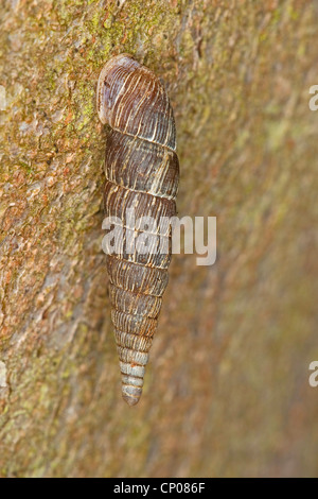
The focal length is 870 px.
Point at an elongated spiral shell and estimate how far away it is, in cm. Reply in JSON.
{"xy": [145, 194], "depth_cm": 4.0}
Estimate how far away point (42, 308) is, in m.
0.04
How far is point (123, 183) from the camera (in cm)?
4.0
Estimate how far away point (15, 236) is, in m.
0.04
